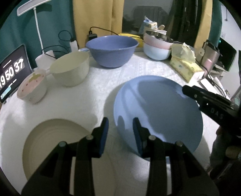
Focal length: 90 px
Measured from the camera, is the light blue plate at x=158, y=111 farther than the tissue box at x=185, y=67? no
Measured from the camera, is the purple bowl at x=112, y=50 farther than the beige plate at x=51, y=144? yes
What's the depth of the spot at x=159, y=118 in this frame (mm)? The depth is 162 mm.
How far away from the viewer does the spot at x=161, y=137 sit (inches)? Depth: 5 in.
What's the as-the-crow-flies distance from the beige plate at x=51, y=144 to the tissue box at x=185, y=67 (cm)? 42 cm
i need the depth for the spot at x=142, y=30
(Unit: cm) Close to 40 cm.
